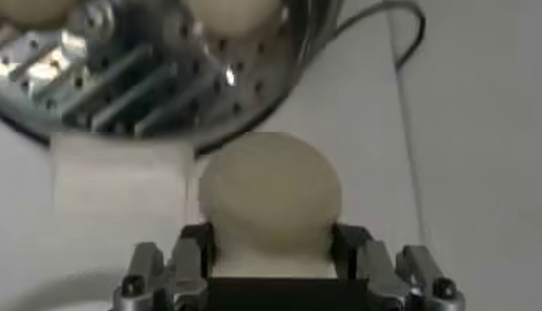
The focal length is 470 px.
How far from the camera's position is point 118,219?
1.501 feet

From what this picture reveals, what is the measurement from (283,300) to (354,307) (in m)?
0.02

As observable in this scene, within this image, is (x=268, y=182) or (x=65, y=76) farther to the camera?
(x=65, y=76)

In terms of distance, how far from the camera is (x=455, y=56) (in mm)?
577

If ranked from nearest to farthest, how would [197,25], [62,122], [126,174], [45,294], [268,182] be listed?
[268,182] < [126,174] < [62,122] < [197,25] < [45,294]

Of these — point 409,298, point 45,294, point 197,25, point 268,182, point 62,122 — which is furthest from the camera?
point 45,294

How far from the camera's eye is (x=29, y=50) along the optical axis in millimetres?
340

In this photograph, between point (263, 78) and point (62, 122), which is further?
point (263, 78)

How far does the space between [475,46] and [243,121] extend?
39.0cm

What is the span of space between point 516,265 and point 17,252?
51.5 cm

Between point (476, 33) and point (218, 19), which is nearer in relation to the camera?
point (218, 19)

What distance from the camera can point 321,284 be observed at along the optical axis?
0.546ft

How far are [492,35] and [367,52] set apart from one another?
0.18m

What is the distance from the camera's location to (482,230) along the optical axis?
1.748ft

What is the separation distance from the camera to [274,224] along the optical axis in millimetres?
220

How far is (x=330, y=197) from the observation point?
0.760ft

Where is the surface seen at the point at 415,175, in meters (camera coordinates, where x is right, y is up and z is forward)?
(0.160, -0.022, 0.532)

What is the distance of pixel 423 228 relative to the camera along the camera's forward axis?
51.8 centimetres

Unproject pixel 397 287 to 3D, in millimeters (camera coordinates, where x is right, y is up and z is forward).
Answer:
(41, -43, 159)

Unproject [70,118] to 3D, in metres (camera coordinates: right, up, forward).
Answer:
(-0.147, 0.027, 0.337)

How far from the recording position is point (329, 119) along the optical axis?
0.53 m

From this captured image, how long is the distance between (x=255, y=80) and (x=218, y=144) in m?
0.07

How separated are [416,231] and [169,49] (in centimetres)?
32.4
